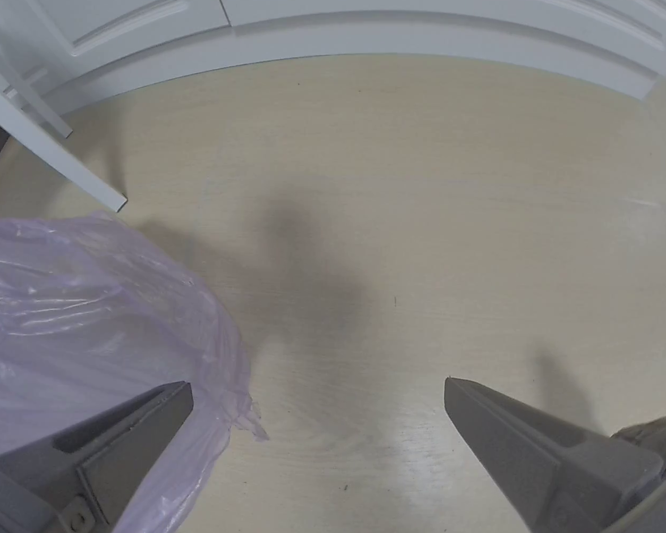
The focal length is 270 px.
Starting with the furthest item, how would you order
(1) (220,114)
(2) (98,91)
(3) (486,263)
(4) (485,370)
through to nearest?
(2) (98,91), (1) (220,114), (3) (486,263), (4) (485,370)

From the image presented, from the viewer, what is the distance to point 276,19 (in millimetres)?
324

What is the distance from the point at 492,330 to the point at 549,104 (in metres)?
0.368

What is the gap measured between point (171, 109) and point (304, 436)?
53.3 centimetres

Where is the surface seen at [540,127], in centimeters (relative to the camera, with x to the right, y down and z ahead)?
(30.1, -19.2, 31.4)

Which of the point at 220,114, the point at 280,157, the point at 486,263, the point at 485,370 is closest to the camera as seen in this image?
the point at 485,370

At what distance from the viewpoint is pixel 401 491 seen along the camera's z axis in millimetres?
213

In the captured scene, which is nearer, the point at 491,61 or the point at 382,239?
the point at 382,239

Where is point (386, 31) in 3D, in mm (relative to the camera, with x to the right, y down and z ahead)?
(91, -361, 338)

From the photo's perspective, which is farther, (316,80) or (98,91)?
(98,91)

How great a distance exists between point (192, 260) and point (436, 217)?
283mm

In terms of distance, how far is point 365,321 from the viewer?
26.5 cm

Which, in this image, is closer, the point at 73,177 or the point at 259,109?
the point at 73,177

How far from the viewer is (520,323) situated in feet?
0.812

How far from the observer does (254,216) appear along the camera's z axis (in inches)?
12.22

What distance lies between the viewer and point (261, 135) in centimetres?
34.9

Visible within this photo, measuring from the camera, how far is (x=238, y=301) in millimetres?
283

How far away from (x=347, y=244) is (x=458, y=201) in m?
0.136

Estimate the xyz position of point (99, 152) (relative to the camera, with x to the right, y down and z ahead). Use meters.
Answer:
(-0.441, -0.211, 0.388)

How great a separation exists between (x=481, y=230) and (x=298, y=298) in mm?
209

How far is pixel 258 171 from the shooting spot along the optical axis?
0.330 meters

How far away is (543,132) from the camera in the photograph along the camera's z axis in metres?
0.311

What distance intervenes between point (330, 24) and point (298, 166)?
0.250 metres
